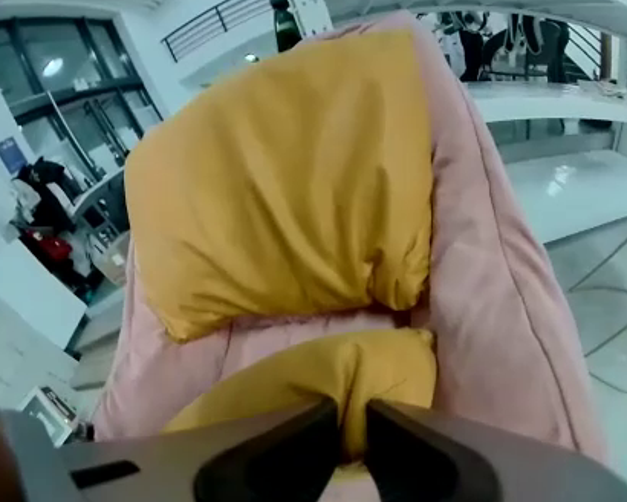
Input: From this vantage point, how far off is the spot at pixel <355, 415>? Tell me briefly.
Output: About 8.9 centimetres from the camera.
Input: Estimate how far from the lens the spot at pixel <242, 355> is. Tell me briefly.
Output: 42.6 centimetres or so.
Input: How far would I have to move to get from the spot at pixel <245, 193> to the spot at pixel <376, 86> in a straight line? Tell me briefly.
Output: 19.1 centimetres
